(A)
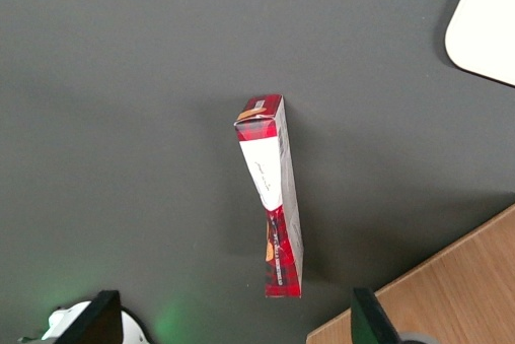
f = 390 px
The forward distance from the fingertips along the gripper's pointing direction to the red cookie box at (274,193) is 9.0 inches.
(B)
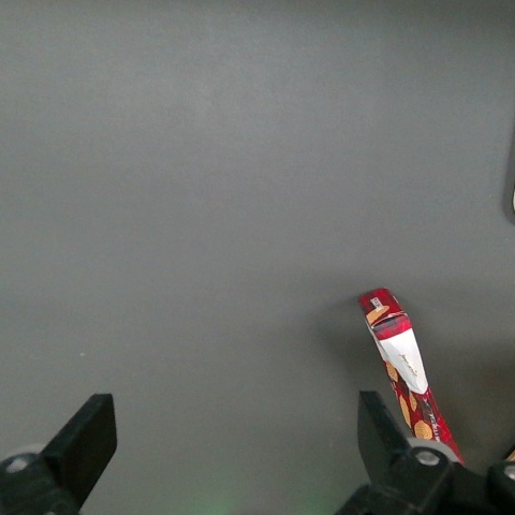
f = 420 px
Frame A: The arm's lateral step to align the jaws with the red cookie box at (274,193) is 1.0 inches to the right.
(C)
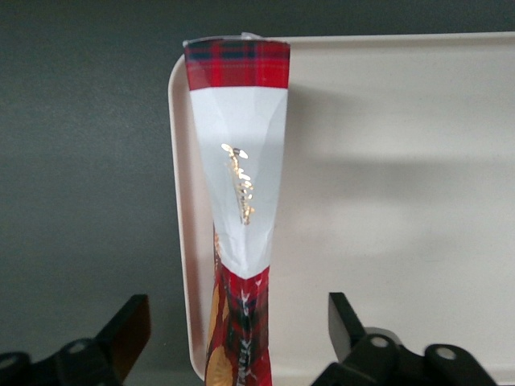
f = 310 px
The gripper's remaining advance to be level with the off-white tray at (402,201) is 3.0 inches.
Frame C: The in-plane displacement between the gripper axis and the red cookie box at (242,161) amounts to 0.2 inches to the right and 2.9 inches up.
